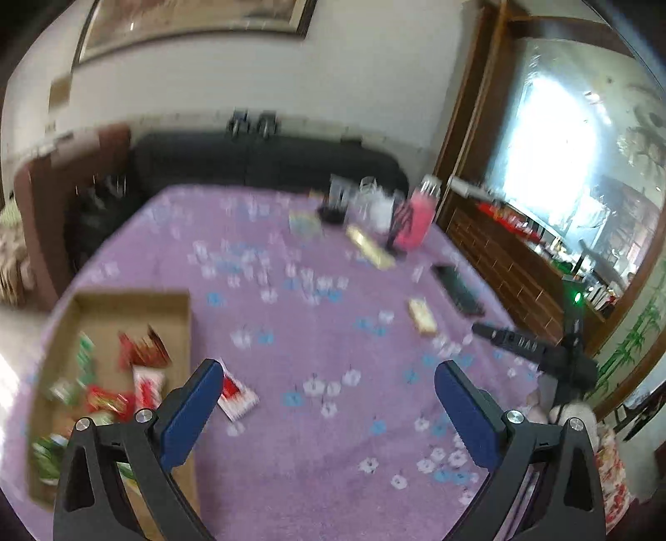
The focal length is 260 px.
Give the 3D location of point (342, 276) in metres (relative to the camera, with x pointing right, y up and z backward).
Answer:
(0.026, 0.020, -0.476)

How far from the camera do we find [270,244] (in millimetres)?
509

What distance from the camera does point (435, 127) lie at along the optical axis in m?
1.570

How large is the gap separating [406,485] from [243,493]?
16.6cm

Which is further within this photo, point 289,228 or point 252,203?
point 252,203

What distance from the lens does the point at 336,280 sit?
0.460m

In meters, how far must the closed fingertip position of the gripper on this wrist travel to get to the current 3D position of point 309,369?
0.189

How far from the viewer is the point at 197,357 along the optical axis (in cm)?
27.5

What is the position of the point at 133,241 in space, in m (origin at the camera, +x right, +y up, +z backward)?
(-0.396, 0.093, -0.402)

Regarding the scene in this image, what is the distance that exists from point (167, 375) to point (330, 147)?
5.154ft

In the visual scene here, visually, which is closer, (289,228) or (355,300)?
(355,300)

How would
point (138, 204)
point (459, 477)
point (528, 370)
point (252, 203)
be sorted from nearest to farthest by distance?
point (459, 477), point (528, 370), point (252, 203), point (138, 204)

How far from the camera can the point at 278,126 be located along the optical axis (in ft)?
4.516

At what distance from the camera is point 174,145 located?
1.162 m

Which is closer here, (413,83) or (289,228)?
(289,228)

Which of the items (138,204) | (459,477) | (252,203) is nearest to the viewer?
(459,477)

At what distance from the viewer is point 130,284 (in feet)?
1.055

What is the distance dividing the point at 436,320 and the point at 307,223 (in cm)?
37.3

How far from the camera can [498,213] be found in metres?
0.992

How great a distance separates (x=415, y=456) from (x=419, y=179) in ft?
6.657

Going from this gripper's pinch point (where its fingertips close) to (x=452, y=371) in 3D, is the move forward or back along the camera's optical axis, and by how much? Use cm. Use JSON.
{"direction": "back", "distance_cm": 3.7}

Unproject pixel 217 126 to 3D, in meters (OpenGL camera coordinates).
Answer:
(-0.738, 1.069, -1.340)

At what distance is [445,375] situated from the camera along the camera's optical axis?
0.319 ft

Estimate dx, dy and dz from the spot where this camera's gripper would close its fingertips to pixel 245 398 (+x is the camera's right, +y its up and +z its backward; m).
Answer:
(-0.088, -0.084, -0.113)

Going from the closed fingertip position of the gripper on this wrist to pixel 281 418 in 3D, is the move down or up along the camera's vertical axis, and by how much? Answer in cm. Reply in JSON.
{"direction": "down", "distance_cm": 10.6}

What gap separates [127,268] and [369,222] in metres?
0.570

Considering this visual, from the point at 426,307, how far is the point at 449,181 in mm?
1278
